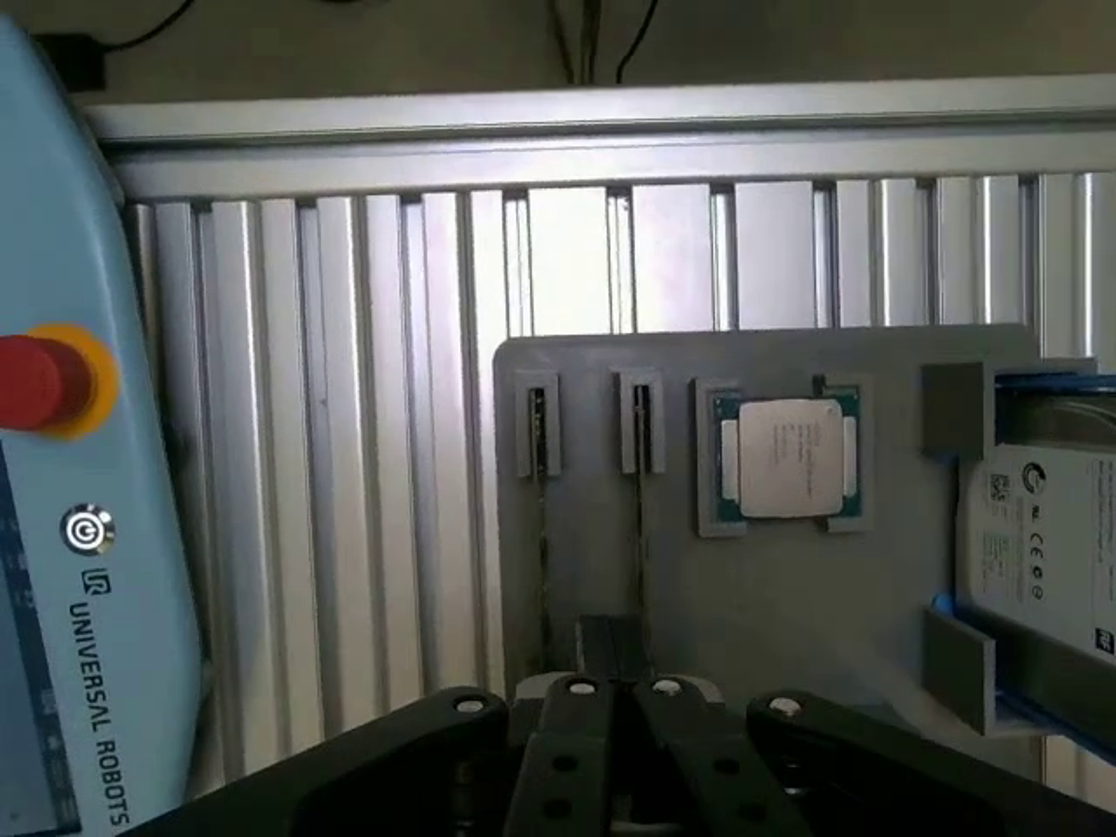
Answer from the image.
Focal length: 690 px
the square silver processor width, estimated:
3.8 cm
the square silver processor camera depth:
24.5 cm
